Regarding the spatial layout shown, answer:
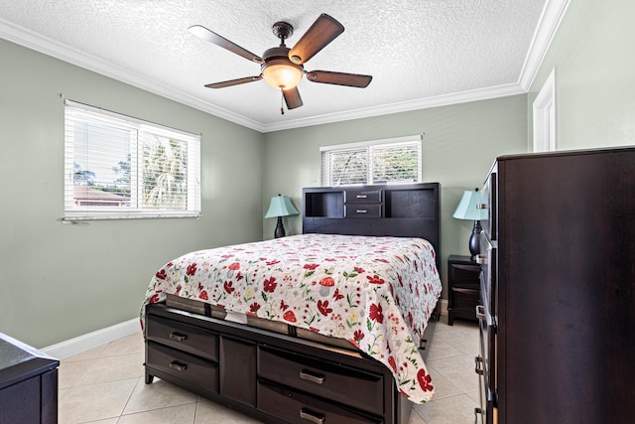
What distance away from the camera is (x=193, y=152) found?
376cm

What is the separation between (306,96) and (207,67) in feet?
3.84

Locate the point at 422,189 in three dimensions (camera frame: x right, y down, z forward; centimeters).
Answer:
(121, -26, 354)

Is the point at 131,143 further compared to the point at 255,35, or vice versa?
the point at 131,143

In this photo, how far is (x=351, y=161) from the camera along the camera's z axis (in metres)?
4.27

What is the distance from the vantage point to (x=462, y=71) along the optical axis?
2.97 m

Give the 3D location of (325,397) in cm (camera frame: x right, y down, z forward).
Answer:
(4, 93, 154)

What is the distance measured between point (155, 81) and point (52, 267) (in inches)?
77.8

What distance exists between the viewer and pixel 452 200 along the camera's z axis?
3605 millimetres

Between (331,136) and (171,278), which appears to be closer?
(171,278)

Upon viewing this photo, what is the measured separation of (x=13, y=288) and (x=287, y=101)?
8.25 feet

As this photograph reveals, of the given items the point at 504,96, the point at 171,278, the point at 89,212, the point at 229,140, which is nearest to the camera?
the point at 171,278

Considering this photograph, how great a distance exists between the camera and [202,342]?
1.89m

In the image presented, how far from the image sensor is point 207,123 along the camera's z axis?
3.90 metres

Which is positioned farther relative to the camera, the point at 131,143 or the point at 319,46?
the point at 131,143

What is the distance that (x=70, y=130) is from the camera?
8.54ft

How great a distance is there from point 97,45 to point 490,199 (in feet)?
10.0

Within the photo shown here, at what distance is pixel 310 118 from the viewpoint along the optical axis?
443 cm

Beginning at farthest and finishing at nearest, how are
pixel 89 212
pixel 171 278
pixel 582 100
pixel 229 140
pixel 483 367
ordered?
pixel 229 140
pixel 89 212
pixel 171 278
pixel 582 100
pixel 483 367

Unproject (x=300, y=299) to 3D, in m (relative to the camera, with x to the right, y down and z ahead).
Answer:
(-0.09, 0.47, 1.64)

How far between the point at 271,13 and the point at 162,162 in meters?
2.11

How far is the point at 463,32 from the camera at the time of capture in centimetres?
231

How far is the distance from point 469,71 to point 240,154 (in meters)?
3.02
